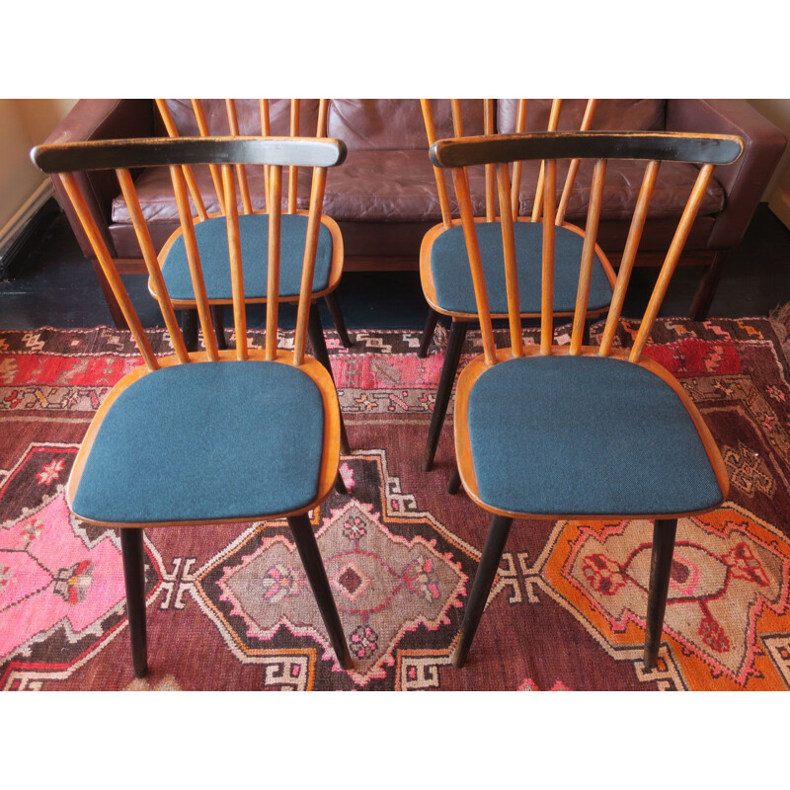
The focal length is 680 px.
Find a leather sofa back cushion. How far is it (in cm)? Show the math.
Location: (576, 111)
Edge pixels: (497, 115), (665, 115)
Size in pixels = 665 - 497 = 168 px
Real size ≈ 48.5 cm
Depth = focal length * real size / size in pixels = 680 * 48.5 / 168 = 196.3 cm
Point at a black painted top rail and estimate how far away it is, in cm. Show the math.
Location: (589, 146)
Edge pixels: (432, 149), (743, 146)
Size in pixels = sqrt((743 - 432)^2 + (149 - 146)^2) = 311 px
Real size ≈ 42.6 cm
Depth = focal length * real size / size in pixels = 680 * 42.6 / 311 = 93.1 cm
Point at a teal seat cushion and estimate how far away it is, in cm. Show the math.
Location: (585, 439)
Edge pixels: (468, 416), (711, 467)
Size in pixels = sqrt((711 - 468)^2 + (467 - 416)^2) = 248 px
Real size ≈ 34.9 cm
Depth = focal length * real size / size in pixels = 680 * 34.9 / 248 = 95.7 cm
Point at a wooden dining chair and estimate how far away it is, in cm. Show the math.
Location: (210, 394)
Edge pixels: (143, 674), (198, 141)
Size in pixels = sqrt((198 - 143)^2 + (674 - 141)^2) = 536 px
Real size ≈ 75.8 cm
Depth = focal length * real size / size in pixels = 680 * 75.8 / 536 = 96.2 cm
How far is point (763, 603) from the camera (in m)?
1.256
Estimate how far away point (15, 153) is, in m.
2.194
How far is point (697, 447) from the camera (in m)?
0.950
